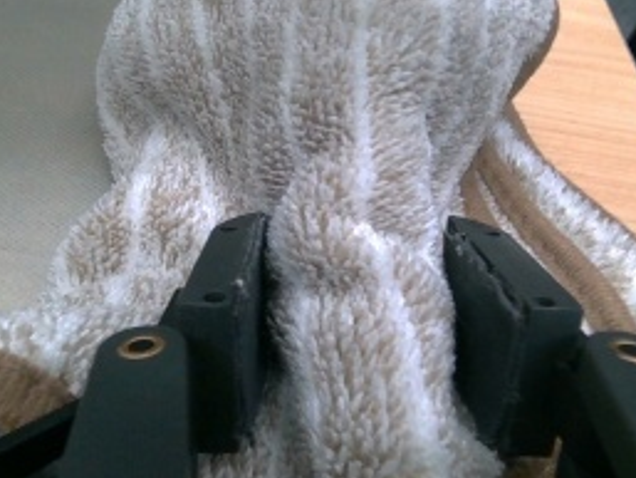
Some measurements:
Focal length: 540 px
Operator: What's the camera depth reading for the striped beige-and-white terry towel seen at (345, 194) (cm)?
Robot: 8.8cm
Operator: Please give distance of the striped beige-and-white terry towel seen at (345, 194) from the surface at (137, 177). Report lengths in cm.
Robot: 4.4cm
Operator: At what distance from the camera does the surface at (280, 132) appear (cm)?
Robot: 9.7cm
Operator: Compute the depth of the surface at (129, 48) in camera coordinates. Report lengths in cm.
Robot: 11.2cm
Operator: Less than 40cm between the lens and the surface at (600, 33)? True or false?
Robot: true
